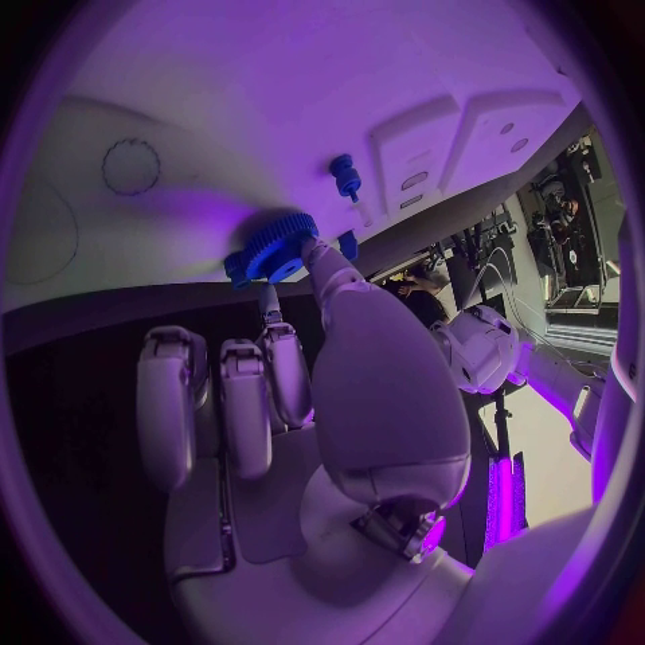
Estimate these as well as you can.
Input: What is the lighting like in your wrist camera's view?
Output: The scene is dim and has a strong purple tint.
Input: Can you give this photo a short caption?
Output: A robot hand grips a blue gear beside a pale surface.
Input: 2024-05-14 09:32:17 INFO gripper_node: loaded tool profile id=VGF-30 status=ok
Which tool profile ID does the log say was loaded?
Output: VGF-30
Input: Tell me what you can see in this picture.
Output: A fisheye view shows my robotic hand holding a blue toothed gear by a pale surface, with a smaller blue part nearby and another robot arm and equipment in the background.
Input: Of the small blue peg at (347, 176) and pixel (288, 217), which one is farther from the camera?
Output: I think pixel (288, 217).
